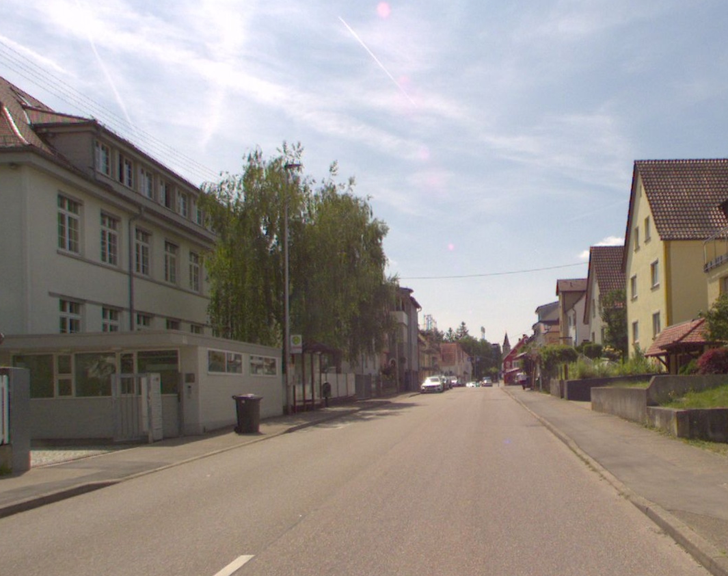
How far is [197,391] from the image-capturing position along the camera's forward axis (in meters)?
19.3

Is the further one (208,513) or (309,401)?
(309,401)

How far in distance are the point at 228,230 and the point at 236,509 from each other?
21.0m

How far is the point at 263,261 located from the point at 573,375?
599 inches

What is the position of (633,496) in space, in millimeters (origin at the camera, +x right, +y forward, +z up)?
(3109, 7020, -2351)

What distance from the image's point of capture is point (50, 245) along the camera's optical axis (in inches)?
932

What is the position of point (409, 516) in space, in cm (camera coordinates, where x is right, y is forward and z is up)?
(51, 696, -244)

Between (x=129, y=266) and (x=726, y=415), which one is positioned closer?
(x=726, y=415)

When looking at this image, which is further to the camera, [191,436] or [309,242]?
[309,242]

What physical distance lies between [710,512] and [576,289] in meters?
66.9

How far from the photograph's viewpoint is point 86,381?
2049 centimetres

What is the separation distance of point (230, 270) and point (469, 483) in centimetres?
2201

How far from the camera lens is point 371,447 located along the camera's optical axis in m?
13.8

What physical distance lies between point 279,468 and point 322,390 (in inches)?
824

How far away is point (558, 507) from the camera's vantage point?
6.83 m

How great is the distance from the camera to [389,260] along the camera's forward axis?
40711mm

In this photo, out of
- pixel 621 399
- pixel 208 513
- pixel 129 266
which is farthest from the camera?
pixel 129 266

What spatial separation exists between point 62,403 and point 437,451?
12185 millimetres

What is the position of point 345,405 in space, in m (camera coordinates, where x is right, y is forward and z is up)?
(-0.71, 32.47, -5.69)

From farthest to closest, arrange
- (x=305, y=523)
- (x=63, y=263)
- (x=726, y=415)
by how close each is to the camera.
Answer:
(x=63, y=263)
(x=726, y=415)
(x=305, y=523)

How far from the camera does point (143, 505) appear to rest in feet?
28.4

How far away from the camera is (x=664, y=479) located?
26.0 feet

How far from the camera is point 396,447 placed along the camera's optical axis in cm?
1332
